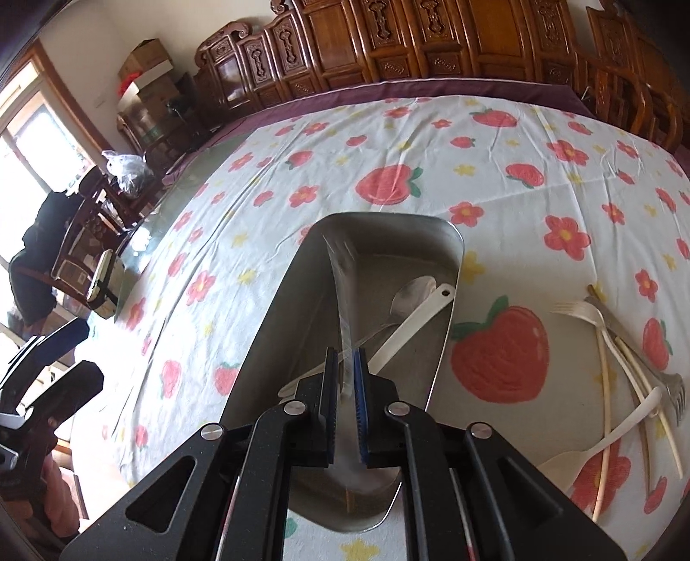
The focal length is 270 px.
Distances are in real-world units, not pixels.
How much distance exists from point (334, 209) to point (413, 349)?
0.191 m

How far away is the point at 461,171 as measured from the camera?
0.270 m

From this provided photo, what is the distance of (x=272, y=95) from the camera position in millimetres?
1120

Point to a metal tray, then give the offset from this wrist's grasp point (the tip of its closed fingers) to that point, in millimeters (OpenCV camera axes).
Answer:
(453, 241), offset (77, -72, 48)

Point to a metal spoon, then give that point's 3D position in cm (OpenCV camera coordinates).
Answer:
(414, 289), at (5.6, -0.1, 20.4)

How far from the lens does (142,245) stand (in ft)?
1.674

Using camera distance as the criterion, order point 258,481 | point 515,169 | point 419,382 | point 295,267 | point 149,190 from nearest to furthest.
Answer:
1. point 258,481
2. point 419,382
3. point 295,267
4. point 515,169
5. point 149,190

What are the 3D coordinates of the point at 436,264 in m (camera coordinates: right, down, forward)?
(0.078, -0.022, 0.212)

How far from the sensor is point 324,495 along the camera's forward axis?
15.0cm

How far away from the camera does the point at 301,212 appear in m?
0.321

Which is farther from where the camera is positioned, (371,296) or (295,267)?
(371,296)

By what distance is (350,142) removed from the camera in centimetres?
38.4

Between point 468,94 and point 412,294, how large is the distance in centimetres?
82.2

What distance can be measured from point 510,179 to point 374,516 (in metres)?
0.345

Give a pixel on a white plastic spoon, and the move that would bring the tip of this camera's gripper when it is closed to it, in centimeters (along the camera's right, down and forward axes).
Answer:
(409, 323), offset (4.4, -1.5, 4.8)

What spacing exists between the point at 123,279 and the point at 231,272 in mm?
410

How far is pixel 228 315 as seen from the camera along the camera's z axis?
0.273m

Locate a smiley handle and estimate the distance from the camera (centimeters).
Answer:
(343, 276), 23.0 centimeters

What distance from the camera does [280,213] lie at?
33.6cm

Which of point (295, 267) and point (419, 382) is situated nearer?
point (419, 382)

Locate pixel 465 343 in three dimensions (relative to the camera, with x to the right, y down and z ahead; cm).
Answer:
(9.0, 3.8, 17.9)
